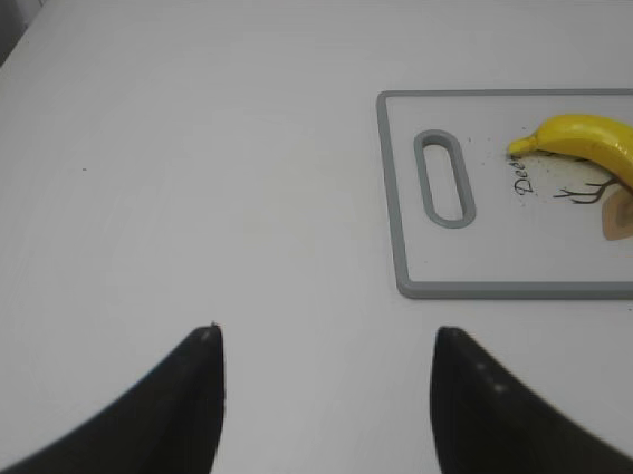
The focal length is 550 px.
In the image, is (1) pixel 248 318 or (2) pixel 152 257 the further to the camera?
(2) pixel 152 257

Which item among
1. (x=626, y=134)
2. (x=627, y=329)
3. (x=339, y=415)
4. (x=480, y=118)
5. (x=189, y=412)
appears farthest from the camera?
(x=480, y=118)

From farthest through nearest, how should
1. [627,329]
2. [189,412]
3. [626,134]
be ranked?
1. [626,134]
2. [627,329]
3. [189,412]

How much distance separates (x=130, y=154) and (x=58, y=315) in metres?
0.160

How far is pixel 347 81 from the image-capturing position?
1.772 feet

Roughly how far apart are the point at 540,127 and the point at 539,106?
0.058m

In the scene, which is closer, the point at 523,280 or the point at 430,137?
the point at 523,280

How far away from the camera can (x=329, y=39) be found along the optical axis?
585mm

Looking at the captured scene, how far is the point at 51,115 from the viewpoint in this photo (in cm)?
51.4

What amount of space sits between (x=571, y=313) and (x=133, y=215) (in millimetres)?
334

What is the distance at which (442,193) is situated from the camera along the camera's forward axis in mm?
445

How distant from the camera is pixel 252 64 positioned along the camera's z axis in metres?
0.560

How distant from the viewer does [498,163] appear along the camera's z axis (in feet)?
1.519

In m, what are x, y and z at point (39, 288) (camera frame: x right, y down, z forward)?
(-0.198, 0.037, 0.398)

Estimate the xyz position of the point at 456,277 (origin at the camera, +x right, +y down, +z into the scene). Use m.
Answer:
(0.100, 0.029, 0.394)

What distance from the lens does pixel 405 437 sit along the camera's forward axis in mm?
332

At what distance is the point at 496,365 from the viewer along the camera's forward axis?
0.101 m

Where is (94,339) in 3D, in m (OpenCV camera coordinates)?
(-0.149, 0.069, 0.373)

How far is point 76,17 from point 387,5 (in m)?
0.351

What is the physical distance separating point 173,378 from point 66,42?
59.4cm

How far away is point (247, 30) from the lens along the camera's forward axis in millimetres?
597

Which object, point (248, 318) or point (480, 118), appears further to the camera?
point (480, 118)

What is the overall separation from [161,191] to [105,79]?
0.171m
